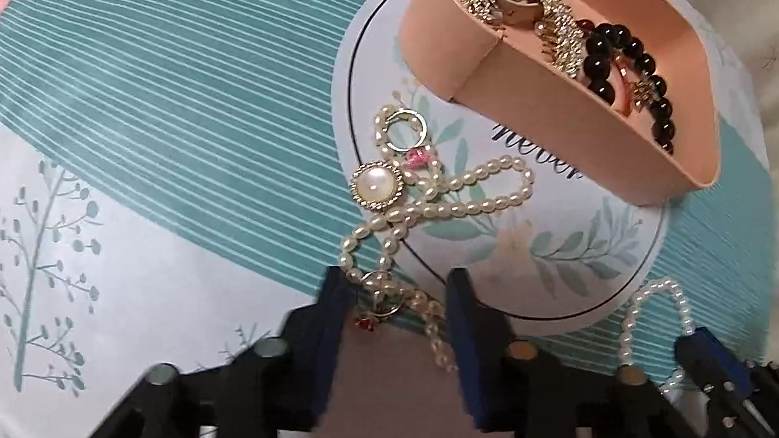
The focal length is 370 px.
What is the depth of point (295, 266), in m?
0.126
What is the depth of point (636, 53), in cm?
17.9
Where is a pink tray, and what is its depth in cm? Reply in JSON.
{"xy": [688, 115], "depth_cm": 16.7}
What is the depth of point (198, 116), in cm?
13.0
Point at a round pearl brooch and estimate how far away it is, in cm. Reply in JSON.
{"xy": [376, 186], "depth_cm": 13.8}
